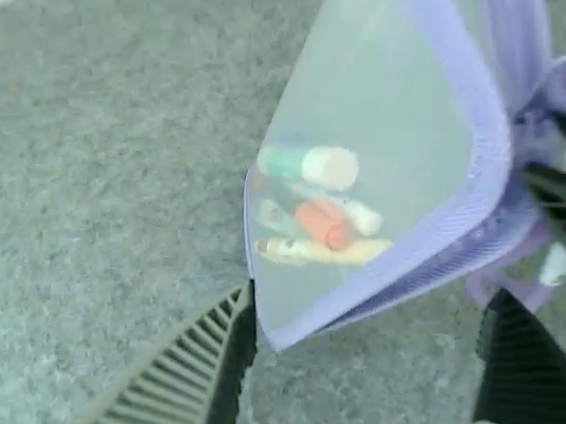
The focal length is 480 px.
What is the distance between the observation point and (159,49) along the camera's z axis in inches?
14.86

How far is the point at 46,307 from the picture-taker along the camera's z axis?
0.298 m

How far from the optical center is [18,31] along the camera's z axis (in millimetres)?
387

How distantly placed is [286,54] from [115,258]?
0.200 m

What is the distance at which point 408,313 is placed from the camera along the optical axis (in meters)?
0.295

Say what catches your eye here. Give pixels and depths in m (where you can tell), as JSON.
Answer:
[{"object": "grey mat", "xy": [86, 174], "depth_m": 0.334}, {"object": "pouch", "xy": [380, 121]}, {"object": "stationery", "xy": [317, 211]}]

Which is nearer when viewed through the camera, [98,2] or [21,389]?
[21,389]

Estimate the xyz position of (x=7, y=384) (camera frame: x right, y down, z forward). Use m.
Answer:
(-0.159, 0.100, 0.280)

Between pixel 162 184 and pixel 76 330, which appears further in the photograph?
pixel 162 184

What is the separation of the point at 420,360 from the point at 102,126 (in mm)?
269

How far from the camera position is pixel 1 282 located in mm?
304

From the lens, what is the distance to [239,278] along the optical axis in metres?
0.304

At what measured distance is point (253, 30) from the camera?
384 millimetres

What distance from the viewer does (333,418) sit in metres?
0.272

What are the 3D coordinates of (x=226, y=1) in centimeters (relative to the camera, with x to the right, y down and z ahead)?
(-4.6, -17.3, 39.6)

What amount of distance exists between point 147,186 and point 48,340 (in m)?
0.113

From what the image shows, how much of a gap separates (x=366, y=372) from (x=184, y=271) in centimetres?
12.9

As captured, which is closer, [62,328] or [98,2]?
[62,328]
